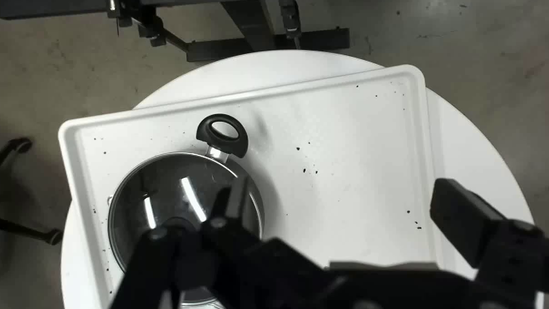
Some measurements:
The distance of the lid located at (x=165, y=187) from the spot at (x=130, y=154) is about 10cm.
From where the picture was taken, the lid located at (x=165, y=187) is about 61cm away.
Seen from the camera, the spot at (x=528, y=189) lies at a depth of 131cm.
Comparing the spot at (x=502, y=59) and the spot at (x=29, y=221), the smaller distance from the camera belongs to the spot at (x=502, y=59).
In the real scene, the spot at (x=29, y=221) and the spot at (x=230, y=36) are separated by 126cm, point to point.
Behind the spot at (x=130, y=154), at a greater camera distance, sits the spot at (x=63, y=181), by 88cm.
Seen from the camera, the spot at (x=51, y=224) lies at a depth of 155cm.
